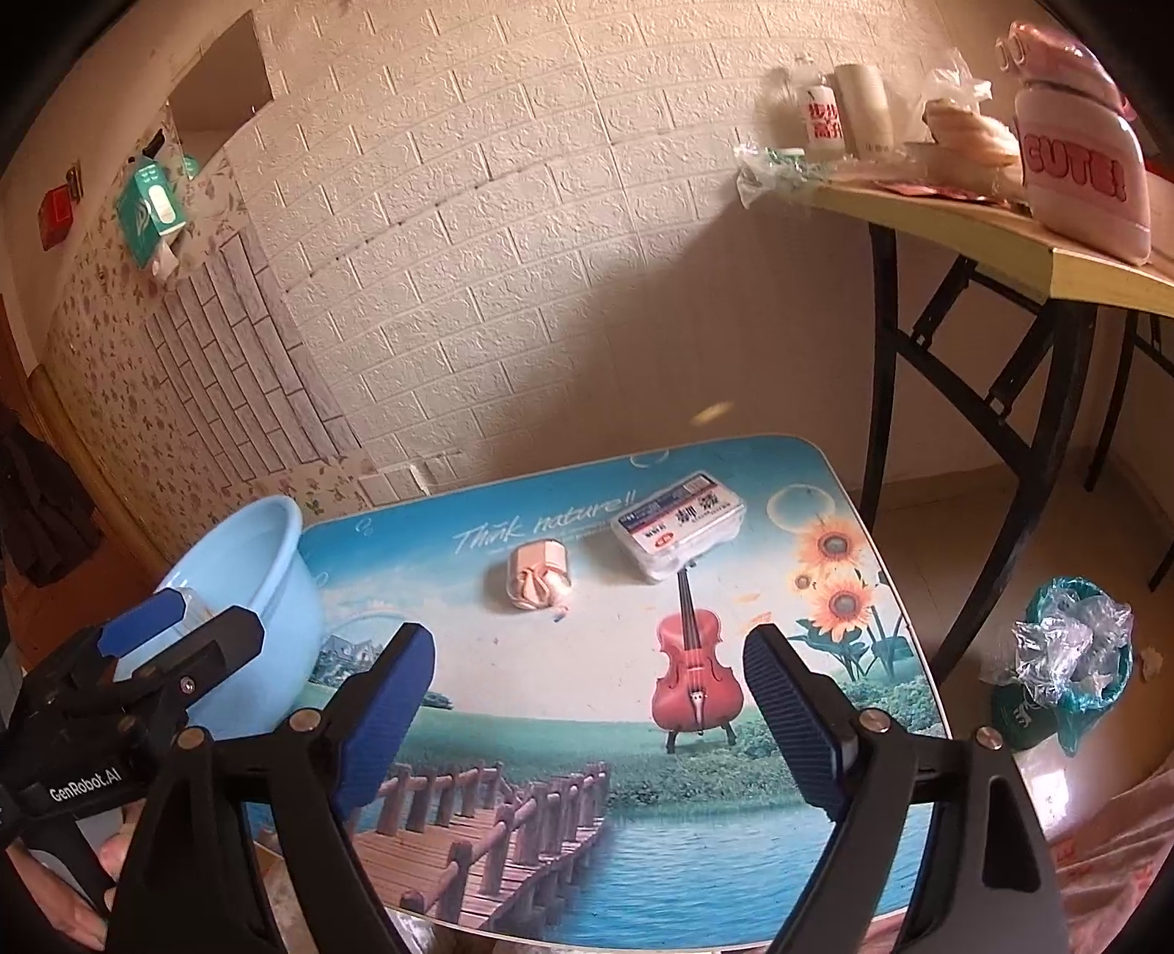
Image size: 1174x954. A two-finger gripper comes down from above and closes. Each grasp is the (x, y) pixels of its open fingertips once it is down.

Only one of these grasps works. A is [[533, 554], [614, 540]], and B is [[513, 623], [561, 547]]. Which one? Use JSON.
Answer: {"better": "B", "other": "slips"}

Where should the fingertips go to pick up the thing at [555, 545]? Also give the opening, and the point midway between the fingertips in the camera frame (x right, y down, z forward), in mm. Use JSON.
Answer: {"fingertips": [[502, 591], [586, 575]], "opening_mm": 60, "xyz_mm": [-30, 53, 293]}

